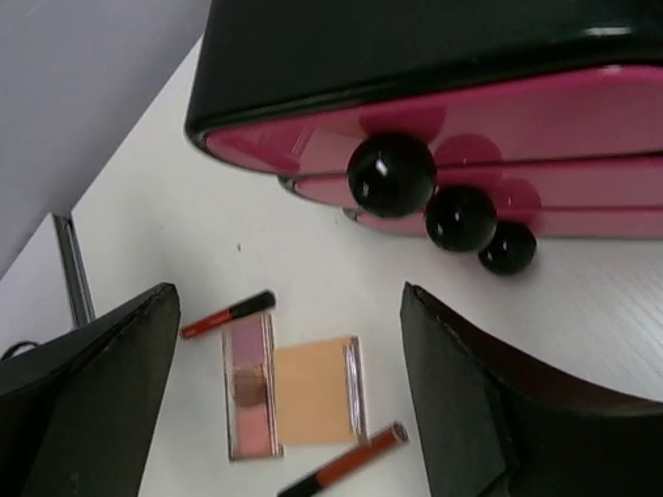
Operator: What's the camera depth reading for point (37, 491)? In cm, please.
Robot: 7.2
Operator: What's the camera depth reading for point (110, 403)? In cm, please.
Robot: 9.8
Operator: What's the camera depth reading for point (620, 191)? In cm, please.
Robot: 19.4
Operator: What's the camera depth reading for point (513, 483)? In cm, please.
Robot: 7.2
Operator: What's the camera depth reading for point (424, 348)? In cm, please.
Robot: 12.5
Operator: What's the camera depth reading for point (262, 260)? In cm, please.
Robot: 41.6
Operator: At what distance from the camera does point (474, 383) appear? In cm, please.
Robot: 8.8
Operator: how far point (262, 260) from point (424, 348)
In cm, please.
Robot: 30.2
